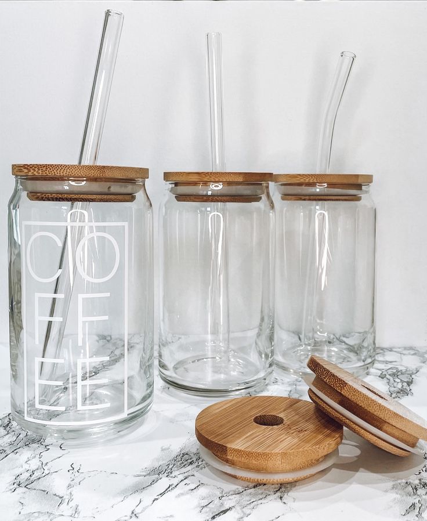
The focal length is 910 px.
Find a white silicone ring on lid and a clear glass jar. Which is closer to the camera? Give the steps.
White silicone ring on lid: at (266, 474), depth ≈ 42.8 cm
Clear glass jar: at (80, 299), depth ≈ 47.0 cm
Compare the depths: 42.8 < 47.0
Closer to the camera: white silicone ring on lid
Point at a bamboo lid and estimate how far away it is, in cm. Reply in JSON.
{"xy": [267, 433], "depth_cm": 44.5}
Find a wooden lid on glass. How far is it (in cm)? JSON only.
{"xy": [79, 172], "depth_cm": 45.0}
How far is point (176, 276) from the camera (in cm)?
57.4
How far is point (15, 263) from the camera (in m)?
0.48
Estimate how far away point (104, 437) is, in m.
0.48
